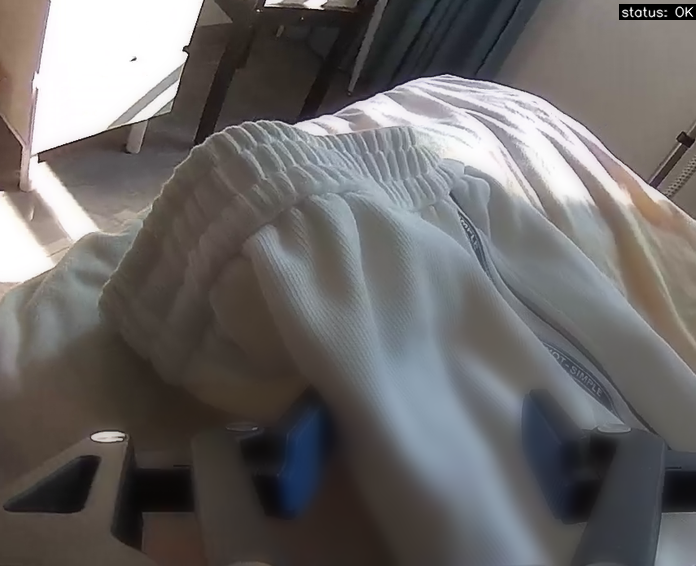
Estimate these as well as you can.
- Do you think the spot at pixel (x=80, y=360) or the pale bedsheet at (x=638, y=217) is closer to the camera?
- The spot at pixel (x=80, y=360).
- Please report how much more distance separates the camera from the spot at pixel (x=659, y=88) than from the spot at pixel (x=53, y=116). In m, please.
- About 0.482 meters.
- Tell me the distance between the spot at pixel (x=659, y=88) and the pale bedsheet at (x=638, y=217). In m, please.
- About 1.226 meters.
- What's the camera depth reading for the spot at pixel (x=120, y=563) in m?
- About 0.064 meters.
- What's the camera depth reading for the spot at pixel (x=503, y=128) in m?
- About 0.488 meters.
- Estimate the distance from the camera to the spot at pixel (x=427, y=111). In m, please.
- About 0.495 meters.
